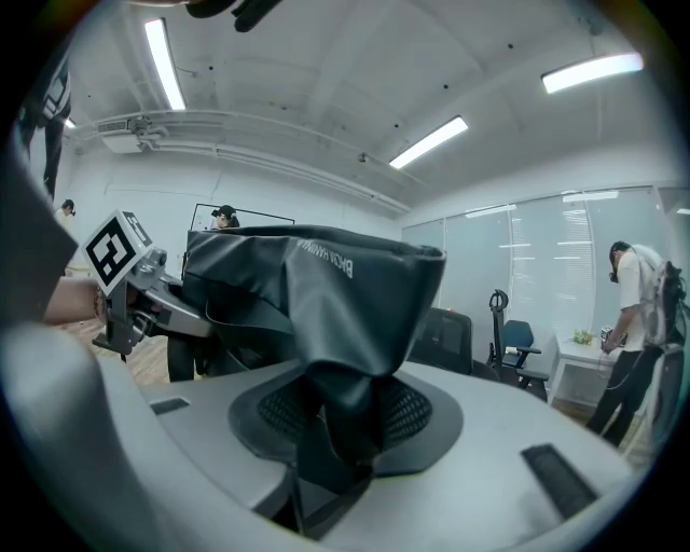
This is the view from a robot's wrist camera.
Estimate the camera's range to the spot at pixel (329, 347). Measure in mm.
76 mm.
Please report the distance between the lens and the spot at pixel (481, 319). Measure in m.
1.862 m.
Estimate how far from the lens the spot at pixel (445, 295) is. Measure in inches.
96.8 in.
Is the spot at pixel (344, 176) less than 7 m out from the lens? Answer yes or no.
Yes.
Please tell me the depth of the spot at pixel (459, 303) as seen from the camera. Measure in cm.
221.7 cm.
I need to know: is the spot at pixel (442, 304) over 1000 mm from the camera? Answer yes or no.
Yes.
